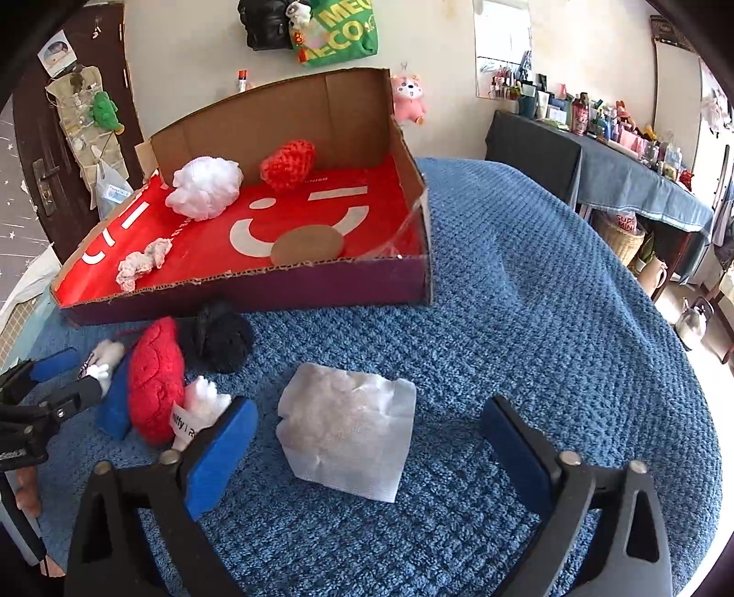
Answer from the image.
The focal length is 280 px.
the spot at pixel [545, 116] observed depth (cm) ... 82
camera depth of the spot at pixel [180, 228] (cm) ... 28
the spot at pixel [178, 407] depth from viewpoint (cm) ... 10
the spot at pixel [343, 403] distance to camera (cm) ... 11
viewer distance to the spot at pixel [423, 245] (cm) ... 12
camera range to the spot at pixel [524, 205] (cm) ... 25
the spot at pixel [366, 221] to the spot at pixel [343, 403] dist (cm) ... 17
